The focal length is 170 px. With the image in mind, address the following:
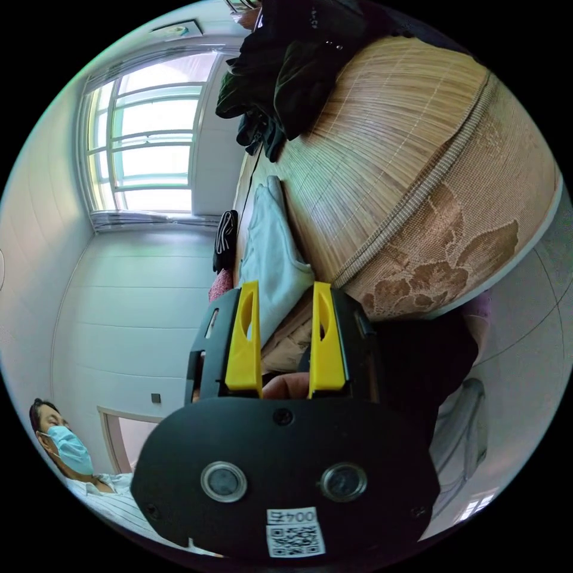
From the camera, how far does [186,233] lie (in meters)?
2.233

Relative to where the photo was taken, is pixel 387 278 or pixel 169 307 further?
pixel 169 307

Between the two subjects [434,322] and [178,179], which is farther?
[178,179]

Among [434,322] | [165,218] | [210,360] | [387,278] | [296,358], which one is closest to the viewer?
[210,360]

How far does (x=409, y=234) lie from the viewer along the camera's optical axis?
0.089 meters

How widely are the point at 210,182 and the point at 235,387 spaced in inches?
99.76

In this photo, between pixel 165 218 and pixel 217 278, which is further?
pixel 165 218

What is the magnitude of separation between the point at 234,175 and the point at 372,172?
7.681 ft

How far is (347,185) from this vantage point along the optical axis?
0.131 meters

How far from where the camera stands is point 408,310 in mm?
144

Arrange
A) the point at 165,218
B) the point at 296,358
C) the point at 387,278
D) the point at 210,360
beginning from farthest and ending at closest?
the point at 165,218 > the point at 296,358 > the point at 387,278 > the point at 210,360

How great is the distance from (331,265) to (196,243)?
8.509ft

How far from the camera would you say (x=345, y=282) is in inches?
5.37

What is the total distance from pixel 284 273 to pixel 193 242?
256.1 centimetres

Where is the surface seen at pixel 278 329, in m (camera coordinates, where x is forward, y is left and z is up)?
(0.275, 0.016, -0.063)

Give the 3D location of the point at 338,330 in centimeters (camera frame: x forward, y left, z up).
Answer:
(8.1, -2.6, -2.0)

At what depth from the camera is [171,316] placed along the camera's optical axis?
1585 mm

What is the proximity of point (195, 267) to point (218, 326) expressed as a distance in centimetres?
230.9

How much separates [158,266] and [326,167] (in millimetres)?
2420

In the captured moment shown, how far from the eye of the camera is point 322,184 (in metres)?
0.170

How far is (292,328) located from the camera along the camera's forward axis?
0.792ft

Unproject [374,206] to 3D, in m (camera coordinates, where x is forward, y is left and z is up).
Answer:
(0.105, -0.064, 0.063)

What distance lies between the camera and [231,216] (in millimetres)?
998
